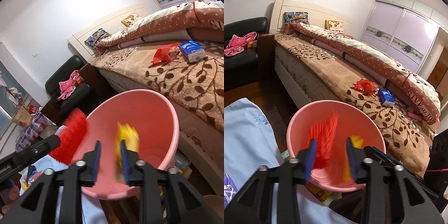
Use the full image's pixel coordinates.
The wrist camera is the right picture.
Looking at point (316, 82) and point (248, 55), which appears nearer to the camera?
point (316, 82)

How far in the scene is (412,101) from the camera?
405mm

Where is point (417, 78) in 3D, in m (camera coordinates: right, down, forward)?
(0.408, -0.166, 0.394)

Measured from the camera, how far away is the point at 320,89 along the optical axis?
1.643 ft

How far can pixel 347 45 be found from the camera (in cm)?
57.2

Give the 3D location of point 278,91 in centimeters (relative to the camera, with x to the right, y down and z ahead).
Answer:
(-59.7, -21.1, 96.7)

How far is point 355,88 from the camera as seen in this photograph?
406mm

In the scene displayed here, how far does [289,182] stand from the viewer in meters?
0.051

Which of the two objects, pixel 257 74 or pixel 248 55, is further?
pixel 257 74

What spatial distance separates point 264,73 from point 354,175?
50.89 inches

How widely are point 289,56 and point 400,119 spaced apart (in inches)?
31.34

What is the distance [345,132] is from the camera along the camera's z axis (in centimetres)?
32.5

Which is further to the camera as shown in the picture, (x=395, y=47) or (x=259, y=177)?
(x=395, y=47)

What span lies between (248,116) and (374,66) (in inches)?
22.09

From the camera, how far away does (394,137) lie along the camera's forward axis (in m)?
0.307

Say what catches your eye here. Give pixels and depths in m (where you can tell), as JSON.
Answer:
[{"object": "light blue cloth", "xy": [232, 131]}, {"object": "pink bucket", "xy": [365, 120], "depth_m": 0.289}, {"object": "rolled quilt", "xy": [382, 56], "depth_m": 0.461}, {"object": "black armchair", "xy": [235, 56]}, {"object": "red packet", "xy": [365, 86], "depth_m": 0.399}, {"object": "blurred red wrapper", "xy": [325, 134]}]

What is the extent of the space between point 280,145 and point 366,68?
74.9 cm

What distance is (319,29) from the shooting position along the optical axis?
80.8 centimetres
